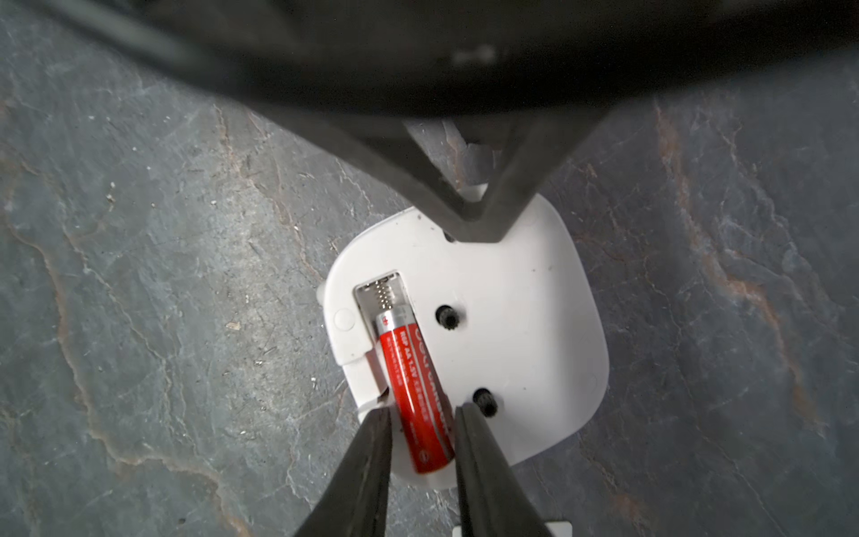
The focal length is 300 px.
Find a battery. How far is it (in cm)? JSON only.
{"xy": [416, 386], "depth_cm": 10.0}
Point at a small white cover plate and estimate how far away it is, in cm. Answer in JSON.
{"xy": [526, 345], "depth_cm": 10.9}
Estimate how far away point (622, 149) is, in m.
0.142
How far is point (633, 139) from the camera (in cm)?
14.2
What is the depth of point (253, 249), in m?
0.135
